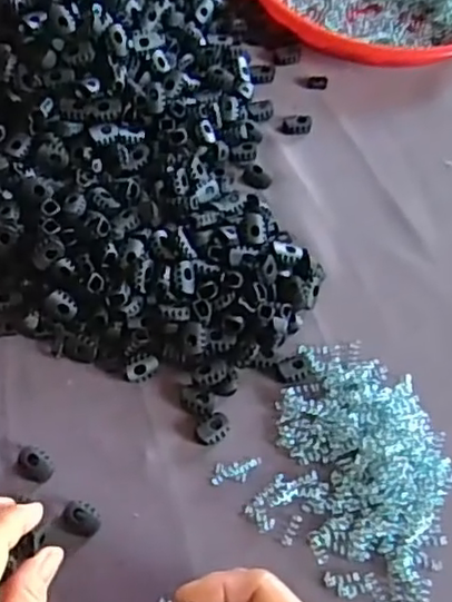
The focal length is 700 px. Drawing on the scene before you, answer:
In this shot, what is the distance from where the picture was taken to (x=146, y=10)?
52.4 cm

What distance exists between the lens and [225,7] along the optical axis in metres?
0.602

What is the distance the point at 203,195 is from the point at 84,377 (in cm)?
15.1

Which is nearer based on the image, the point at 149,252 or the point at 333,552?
the point at 333,552

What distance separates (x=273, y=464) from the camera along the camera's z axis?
419mm

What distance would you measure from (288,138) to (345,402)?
0.727 ft

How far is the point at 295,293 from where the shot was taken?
46.2 centimetres

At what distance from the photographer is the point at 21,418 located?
41.0 cm

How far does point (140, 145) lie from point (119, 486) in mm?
239

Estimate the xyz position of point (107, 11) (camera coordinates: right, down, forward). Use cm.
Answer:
(-8.5, -20.4, 49.8)

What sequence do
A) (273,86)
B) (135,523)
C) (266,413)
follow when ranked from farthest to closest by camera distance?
1. (273,86)
2. (266,413)
3. (135,523)

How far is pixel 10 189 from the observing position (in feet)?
1.485

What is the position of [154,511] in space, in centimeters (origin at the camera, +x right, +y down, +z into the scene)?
(-4.2, 12.3, 39.7)

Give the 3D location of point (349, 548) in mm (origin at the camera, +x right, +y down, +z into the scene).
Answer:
(69, 141, 401)

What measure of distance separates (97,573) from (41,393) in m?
0.114

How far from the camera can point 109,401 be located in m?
0.426

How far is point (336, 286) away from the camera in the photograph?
495 mm

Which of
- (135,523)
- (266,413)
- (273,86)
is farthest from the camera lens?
(273,86)

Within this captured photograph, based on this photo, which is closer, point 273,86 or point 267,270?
point 267,270

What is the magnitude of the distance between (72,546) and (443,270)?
319 millimetres

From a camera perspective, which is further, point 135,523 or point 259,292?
point 259,292

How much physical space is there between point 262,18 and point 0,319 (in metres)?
0.353

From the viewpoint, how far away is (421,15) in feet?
2.098
